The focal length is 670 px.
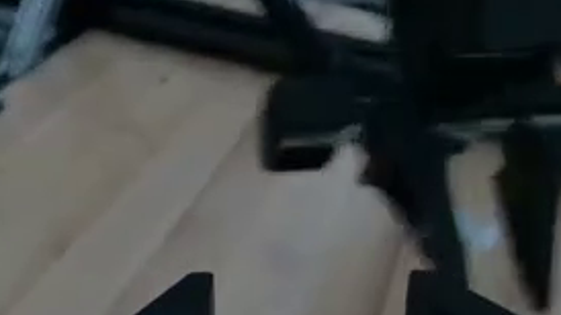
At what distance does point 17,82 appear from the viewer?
20.64 inches

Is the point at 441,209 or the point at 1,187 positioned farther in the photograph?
the point at 1,187

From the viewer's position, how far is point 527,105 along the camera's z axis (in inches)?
11.61

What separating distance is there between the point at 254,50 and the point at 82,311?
0.31 meters

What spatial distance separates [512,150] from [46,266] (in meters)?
0.26

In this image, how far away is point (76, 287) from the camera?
361mm

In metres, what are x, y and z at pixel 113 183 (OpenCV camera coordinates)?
(-0.112, 0.017, 0.438)

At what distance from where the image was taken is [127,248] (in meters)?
0.39

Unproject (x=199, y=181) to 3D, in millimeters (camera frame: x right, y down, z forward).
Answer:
(-56, 16, 452)

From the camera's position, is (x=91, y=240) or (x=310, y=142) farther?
(x=91, y=240)

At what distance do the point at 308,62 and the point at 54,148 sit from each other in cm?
23.3

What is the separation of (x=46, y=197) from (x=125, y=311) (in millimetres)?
111

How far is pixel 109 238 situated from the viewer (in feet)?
1.30

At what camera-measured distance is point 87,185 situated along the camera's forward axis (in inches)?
17.03

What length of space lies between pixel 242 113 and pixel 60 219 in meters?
0.18

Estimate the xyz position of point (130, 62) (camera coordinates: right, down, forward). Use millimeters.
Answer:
(-131, -82, 570)

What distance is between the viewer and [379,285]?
0.39m

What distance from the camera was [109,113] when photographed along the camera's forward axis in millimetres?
506

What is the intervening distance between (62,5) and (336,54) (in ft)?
0.81

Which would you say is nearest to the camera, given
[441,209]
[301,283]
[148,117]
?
[441,209]

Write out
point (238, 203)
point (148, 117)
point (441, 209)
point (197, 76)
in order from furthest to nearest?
1. point (197, 76)
2. point (148, 117)
3. point (238, 203)
4. point (441, 209)

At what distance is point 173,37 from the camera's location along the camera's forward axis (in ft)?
1.98
